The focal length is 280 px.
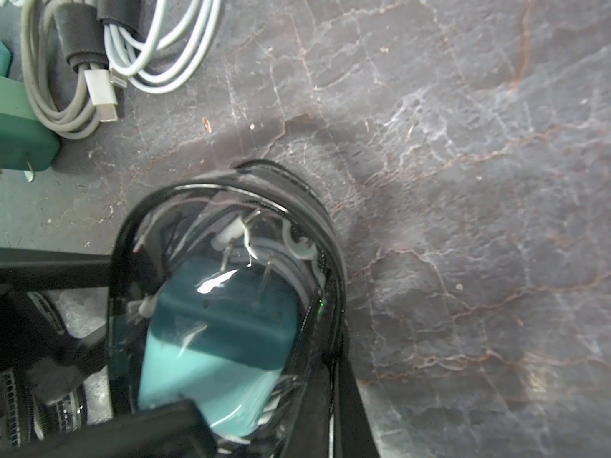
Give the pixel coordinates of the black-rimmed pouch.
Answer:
(232,286)

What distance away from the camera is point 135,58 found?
0.138 metres

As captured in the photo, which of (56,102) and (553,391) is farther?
(56,102)

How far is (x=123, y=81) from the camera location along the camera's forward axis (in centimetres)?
13.9

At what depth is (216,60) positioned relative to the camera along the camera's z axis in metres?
0.124

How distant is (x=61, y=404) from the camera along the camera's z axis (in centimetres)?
17.5

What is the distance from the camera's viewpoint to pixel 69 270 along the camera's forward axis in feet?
0.396

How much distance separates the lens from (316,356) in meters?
0.091

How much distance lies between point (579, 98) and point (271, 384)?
0.118 meters

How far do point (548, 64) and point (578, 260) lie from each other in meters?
0.052

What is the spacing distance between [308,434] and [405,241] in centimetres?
5.9

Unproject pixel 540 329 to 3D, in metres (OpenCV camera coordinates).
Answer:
(0.070, 0.028, 0.077)

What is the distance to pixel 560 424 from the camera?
0.251ft

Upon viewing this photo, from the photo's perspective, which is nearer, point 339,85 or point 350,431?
point 350,431

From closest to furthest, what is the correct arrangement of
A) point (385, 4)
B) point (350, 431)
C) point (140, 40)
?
point (350, 431) < point (385, 4) < point (140, 40)

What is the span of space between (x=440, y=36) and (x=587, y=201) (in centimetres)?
6.2

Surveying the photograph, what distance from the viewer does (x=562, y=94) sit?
0.071 metres

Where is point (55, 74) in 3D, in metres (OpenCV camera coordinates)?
(-0.148, -0.085, 0.177)
